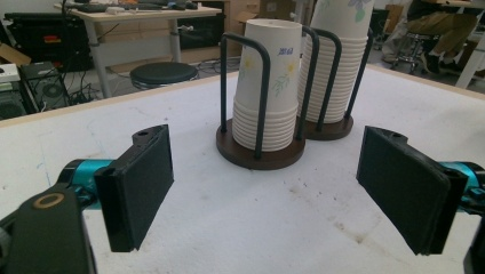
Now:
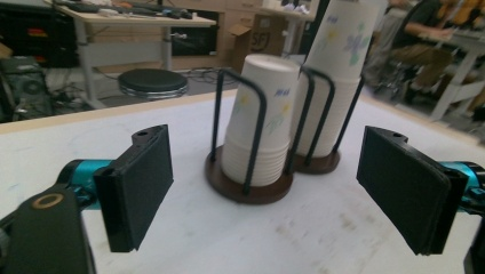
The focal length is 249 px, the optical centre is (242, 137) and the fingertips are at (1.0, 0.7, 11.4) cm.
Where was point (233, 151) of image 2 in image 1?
[242, 117]
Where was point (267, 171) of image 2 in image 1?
[277, 136]
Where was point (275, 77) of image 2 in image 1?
[277, 34]
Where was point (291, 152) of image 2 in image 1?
[300, 118]
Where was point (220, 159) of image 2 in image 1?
[230, 129]
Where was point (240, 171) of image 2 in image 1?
[250, 137]
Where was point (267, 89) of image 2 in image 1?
[270, 48]
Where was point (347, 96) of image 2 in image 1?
[355, 55]
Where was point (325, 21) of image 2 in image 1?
out of view
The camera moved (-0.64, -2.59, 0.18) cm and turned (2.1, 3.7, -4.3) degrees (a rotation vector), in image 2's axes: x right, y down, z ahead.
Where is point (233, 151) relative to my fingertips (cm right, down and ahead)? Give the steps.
Same point in image 1: (242, 117)
Lens distortion: small
With the camera's turn undone = (242, 117) rotated by (-2.1, -3.7, 4.3) degrees = (227, 126)
Shift in y = 126 − 151 = -25 px
Pixels from centre = 126 − 137 = -11 px
Depth = (focal length × move down − pixels from centre × move ahead) ÷ shift = (249 × (-2.59) − (-11) × 0.18) ÷ (-25) = (-644.91 − (-1.98)) ÷ (-25) = -642.93 ÷ (-25) = 25.7 cm
Right of the camera = (x − centre x) × depth ÷ focal length = (233 − 242) × 25.7 ÷ 249 = -0.9 cm
Down from the camera = (y − centre y) × depth ÷ focal length = (151 − 137) × 25.7 ÷ 249 = 1.4 cm
From the fingertips = (right, down, depth) − fingertips = (-0.9, 1.4, 25.7) − (1.0, 0.7, 11.4) = (-1.9, 0.7, 14.3) cm
Is that point where the fingertips would close? no
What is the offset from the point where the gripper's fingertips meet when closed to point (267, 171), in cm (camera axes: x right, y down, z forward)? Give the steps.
Same point in image 1: (277, 136)
Lens distortion: small
With the camera's turn undone = (277, 136) rotated by (-2.1, -3.7, 4.3) degrees = (260, 147)
Shift in y = 147 − 171 = -24 px
Pixels from centre = 147 − 137 = 10 px
Depth = (focal length × move down − pixels from centre × move ahead) ÷ shift = (249 × (-2.59) − 10 × 0.18) ÷ (-24) = (-644.91 − 1.8) ÷ (-24) = -646.71 ÷ (-24) = 26.9 cm
Right of the camera = (x − centre x) × depth ÷ focal length = (267 − 242) × 26.9 ÷ 249 = 2.7 cm
Down from the camera = (y − centre y) × depth ÷ focal length = (171 − 137) × 26.9 ÷ 249 = 3.7 cm
From the fingertips = (right, down, depth) − fingertips = (2.7, 3.7, 26.9) − (1.0, 0.7, 11.4) = (1.7, 3.0, 15.5) cm
Is that point where the fingertips would close? no
